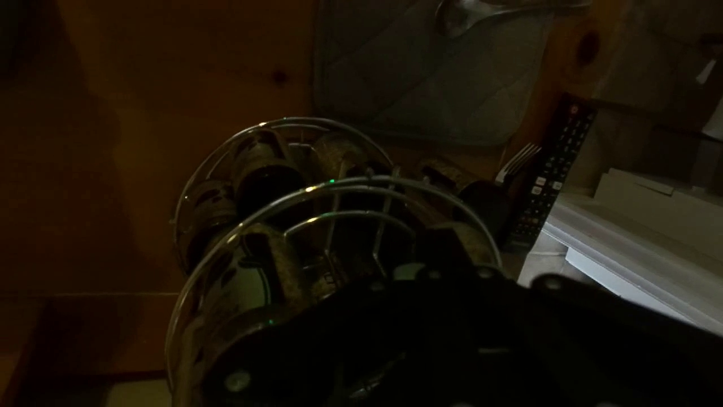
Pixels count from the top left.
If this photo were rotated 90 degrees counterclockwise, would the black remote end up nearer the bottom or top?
top
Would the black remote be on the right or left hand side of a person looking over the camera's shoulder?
right
